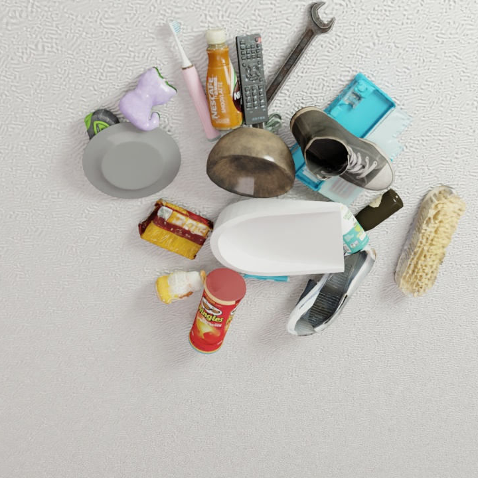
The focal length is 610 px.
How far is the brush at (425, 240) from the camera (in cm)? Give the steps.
Opposite edges: (450, 187), (405, 294)
Physical span parallel to the image plane ≈ 24.7 cm
Apparent span = √((450 − 405)² + (294 − 187)²) = 116 px
Depth = focal length × physical span / apparent span = 610 × 24.7 / 116 = 129.9 cm
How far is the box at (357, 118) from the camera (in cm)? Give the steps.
Opposite edges: (390, 96), (307, 187)
Physical span parallel to the image plane ≈ 23.4 cm
Apparent span = √((390 − 307)² + (187 − 96)²) = 123 px
Depth = focal length × physical span / apparent span = 610 × 23.4 / 123 = 116.0 cm
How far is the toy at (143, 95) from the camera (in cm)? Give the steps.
Opposite edges: (165, 79), (129, 122)
Physical span parallel to the image plane ≈ 9.7 cm
Apparent span = √((165 − 129)² + (122 − 79)²) = 56 px
Depth = focal length × physical span / apparent span = 610 × 9.7 / 56 = 105.7 cm
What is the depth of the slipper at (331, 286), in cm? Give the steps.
Opposite edges: (367, 246), (304, 335)
Physical span parallel to the image plane ≈ 24.2 cm
Apparent span = √((367 − 304)² + (335 − 246)²) = 109 px
Depth = focal length × physical span / apparent span = 610 × 24.2 / 109 = 135.4 cm
